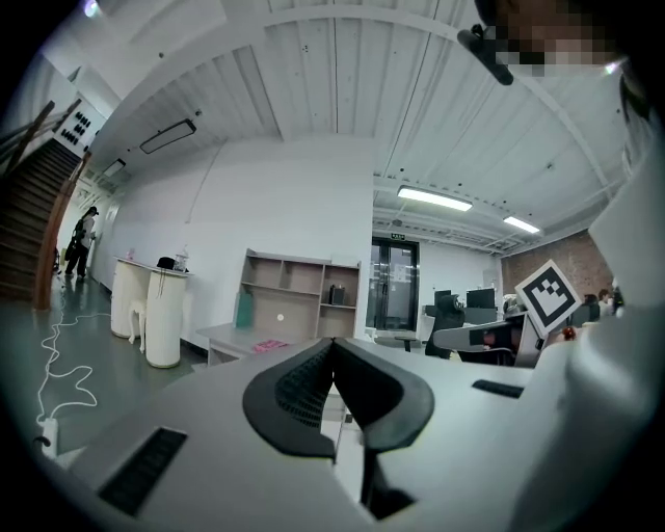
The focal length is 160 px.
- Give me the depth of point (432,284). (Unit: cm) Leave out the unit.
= 387.5
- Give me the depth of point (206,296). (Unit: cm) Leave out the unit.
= 120.1
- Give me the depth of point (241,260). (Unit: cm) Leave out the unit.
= 126.6
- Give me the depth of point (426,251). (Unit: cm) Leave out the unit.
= 407.0
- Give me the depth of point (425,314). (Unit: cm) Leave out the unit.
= 353.7
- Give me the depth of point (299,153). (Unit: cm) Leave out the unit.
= 151.7
